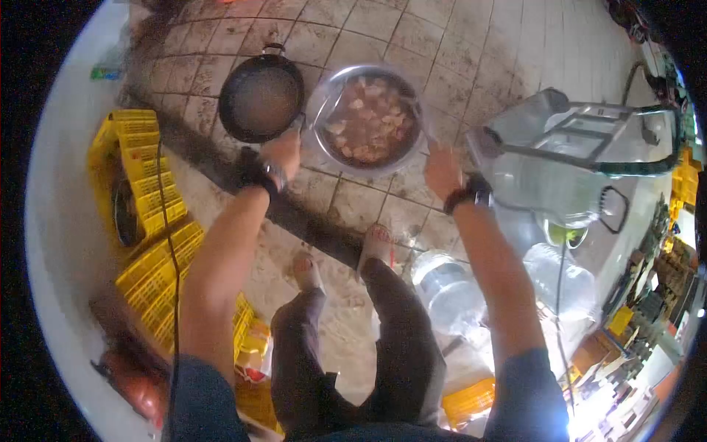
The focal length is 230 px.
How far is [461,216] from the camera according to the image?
382mm

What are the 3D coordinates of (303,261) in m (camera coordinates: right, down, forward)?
(-0.281, 0.170, 0.917)

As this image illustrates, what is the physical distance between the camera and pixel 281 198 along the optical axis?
85.6cm

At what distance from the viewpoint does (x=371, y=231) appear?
929 mm

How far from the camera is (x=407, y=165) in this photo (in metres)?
0.877

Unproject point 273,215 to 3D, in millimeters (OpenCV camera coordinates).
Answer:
(-398, -26, 870)

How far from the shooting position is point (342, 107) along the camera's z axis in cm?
72.9

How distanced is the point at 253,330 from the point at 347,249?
651 millimetres

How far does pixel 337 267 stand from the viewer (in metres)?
0.975

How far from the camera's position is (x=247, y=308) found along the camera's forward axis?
937 mm

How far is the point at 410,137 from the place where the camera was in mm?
814

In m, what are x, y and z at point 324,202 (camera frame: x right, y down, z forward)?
(-0.184, -0.077, 0.899)

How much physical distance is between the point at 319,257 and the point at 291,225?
7.18 inches

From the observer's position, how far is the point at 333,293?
1.011 m
